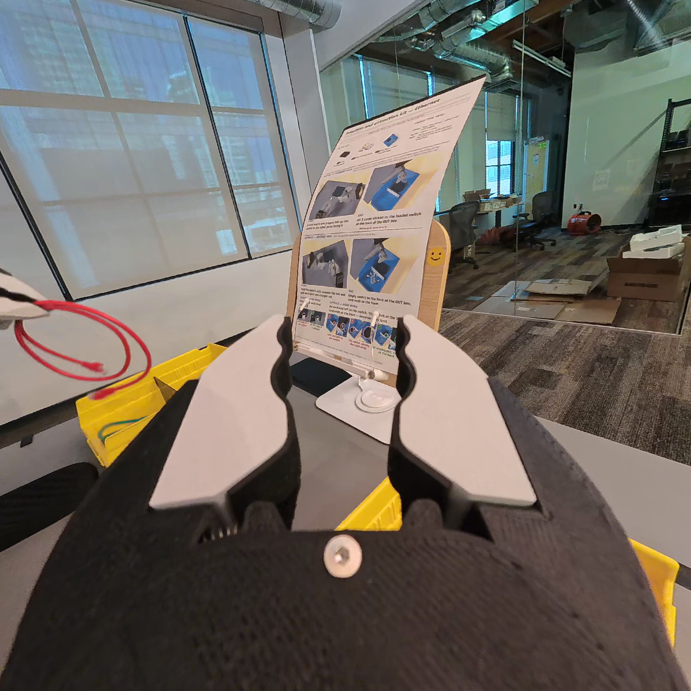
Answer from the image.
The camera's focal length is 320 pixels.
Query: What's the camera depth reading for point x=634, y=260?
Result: 2.546 m
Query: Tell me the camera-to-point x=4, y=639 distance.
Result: 0.355 m
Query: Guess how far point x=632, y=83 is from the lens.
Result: 4.630 m
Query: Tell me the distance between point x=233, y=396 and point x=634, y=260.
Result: 3.495 m
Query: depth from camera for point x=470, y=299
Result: 3.353 m
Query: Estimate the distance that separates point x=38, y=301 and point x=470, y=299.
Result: 3.437 m
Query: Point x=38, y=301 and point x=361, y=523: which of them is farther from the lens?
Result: point x=38, y=301
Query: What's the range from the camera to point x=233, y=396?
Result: 0.087 m
